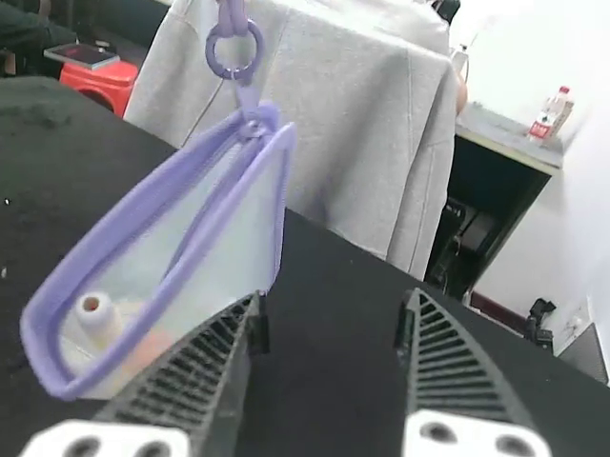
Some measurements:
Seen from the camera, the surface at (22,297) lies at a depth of 0.33m.
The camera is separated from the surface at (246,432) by 0.30m.
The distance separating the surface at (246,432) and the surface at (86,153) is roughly 0.37m.
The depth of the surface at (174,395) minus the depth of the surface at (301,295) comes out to -0.33m.
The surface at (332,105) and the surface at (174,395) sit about 0.61m from each other.
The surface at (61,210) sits 0.42m from the camera.
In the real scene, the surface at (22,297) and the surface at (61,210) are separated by 0.12m, point to point.
